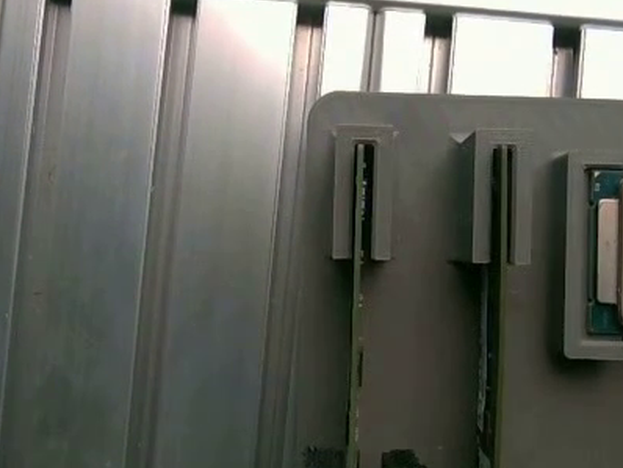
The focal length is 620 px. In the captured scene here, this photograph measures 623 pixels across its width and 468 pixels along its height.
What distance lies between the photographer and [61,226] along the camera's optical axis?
19.5 cm

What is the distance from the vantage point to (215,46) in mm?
194

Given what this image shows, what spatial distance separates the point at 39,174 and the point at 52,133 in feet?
0.044

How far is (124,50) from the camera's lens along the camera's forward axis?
0.196 metres

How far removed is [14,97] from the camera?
197 millimetres

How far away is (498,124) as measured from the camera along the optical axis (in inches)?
7.13

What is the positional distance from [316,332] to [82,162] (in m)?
0.091

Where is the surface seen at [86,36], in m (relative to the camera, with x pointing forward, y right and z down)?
(0.196, -0.071, -0.062)

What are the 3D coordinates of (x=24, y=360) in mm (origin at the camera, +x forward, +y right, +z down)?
(195, -90, 40)

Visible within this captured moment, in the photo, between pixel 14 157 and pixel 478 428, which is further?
pixel 14 157

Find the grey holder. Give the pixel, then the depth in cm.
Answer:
(423, 367), 17.9 cm

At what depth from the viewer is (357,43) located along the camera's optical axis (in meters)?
0.192

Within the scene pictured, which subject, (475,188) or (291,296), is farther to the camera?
(291,296)

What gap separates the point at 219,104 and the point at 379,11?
5.8cm

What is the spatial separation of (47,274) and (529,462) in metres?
0.157

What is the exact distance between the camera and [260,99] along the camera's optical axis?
193 millimetres

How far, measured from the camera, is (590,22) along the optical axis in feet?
0.617

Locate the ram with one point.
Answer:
(356, 318)
